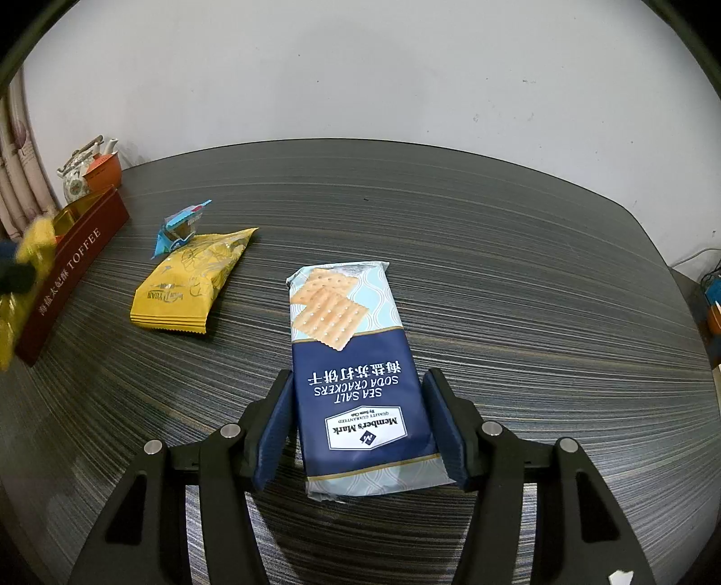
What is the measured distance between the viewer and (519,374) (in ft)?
0.515

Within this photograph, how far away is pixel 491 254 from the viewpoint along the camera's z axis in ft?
0.733

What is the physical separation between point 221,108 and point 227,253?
35.4 centimetres

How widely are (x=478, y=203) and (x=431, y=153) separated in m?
0.132

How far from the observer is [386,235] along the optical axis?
23.5 centimetres

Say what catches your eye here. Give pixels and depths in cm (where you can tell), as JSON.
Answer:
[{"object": "cracker pack", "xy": [351, 361], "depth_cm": 13.1}, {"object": "table", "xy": [496, 271], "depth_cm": 21.2}, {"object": "toffee box", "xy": [73, 271]}]

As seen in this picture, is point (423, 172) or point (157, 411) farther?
point (423, 172)

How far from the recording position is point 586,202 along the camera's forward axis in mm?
302

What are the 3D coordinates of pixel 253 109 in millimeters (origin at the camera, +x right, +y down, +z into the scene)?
(-167, -313, 341)

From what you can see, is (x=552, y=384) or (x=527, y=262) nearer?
(x=552, y=384)

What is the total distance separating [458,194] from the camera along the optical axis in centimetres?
28.2

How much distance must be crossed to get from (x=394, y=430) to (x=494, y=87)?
1.352ft

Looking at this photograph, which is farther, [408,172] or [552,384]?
[408,172]

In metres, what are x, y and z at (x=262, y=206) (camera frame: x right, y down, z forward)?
(-0.099, -0.102, 0.264)

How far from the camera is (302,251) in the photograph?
0.727 ft

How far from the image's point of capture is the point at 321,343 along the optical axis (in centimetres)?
13.9

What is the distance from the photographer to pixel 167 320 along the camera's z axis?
0.506 ft
